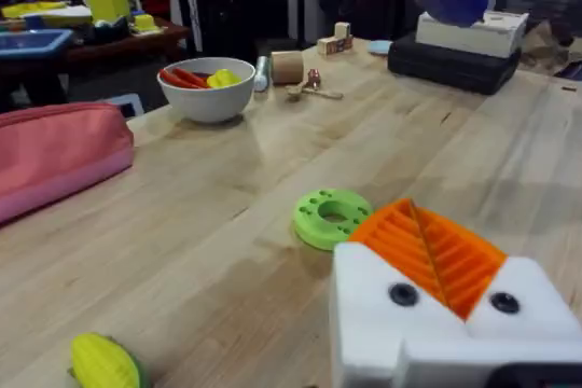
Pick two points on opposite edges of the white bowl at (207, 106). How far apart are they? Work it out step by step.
Real size ~ 13.3 cm
Edges: (163, 89), (251, 89)
Apparent size = 251 - 163 = 88 px
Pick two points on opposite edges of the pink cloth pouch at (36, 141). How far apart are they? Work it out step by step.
Real size ~ 10.9 cm
Edges: (24, 110), (59, 198)
Apparent size = sqrt((59 - 24)**2 + (198 - 110)**2) = 95 px
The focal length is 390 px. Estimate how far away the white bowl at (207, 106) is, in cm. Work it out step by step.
Depth = focal length * real size / apparent size = 390 * 13.3 / 88 = 58.9 cm
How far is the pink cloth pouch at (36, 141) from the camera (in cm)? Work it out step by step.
Depth = focal length * real size / apparent size = 390 * 10.9 / 95 = 44.7 cm
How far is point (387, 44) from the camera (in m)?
0.991
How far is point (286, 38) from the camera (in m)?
3.108
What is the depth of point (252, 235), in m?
0.426
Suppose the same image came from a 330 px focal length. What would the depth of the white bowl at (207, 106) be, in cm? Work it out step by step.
Depth = focal length * real size / apparent size = 330 * 13.3 / 88 = 49.9 cm
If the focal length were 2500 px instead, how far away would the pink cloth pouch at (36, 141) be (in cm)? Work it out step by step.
Depth = focal length * real size / apparent size = 2500 * 10.9 / 95 = 286.8 cm
